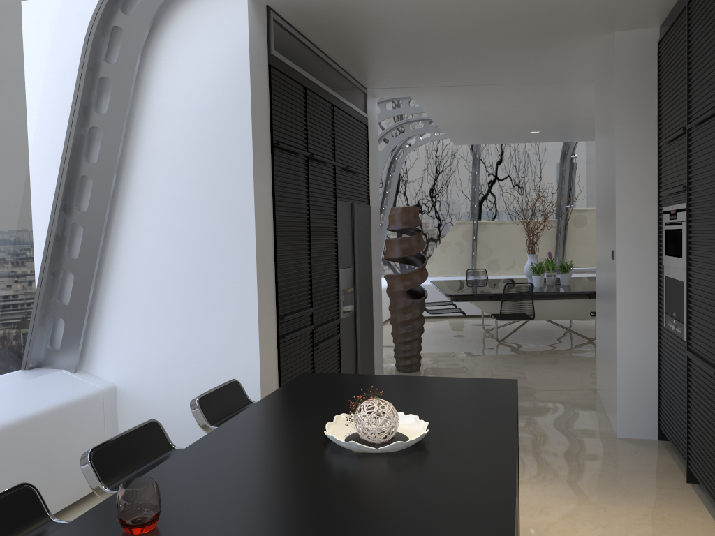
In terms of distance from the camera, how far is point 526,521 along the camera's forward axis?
3226mm

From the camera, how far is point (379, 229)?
6.29 m

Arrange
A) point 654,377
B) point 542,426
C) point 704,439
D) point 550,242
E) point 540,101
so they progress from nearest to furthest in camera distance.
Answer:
1. point 704,439
2. point 654,377
3. point 542,426
4. point 540,101
5. point 550,242

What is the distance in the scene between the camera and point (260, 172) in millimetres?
3586

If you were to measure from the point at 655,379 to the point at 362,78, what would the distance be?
3.39m

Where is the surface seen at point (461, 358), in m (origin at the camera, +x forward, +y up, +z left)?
(7.53, -1.10, -1.27)

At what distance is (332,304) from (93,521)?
135 inches

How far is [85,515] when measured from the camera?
58.2 inches

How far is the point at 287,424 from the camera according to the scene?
2.16m

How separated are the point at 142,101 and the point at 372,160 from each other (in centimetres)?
277

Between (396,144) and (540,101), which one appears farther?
(396,144)

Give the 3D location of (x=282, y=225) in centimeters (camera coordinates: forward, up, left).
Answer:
(387, 27, 47)

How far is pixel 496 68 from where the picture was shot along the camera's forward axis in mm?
5252

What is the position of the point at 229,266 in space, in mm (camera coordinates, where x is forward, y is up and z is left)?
(3574, 10, 740)

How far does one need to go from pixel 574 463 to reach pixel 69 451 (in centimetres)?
307

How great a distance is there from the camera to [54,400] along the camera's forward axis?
3.40m

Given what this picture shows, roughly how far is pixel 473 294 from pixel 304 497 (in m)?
6.40

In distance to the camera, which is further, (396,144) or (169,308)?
(396,144)

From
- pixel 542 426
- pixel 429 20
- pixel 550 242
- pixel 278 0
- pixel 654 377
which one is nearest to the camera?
pixel 278 0

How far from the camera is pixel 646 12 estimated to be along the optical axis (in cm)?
398

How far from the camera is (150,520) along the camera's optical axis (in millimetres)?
1376

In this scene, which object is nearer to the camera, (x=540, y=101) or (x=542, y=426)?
(x=542, y=426)

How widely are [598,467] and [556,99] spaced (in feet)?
13.3
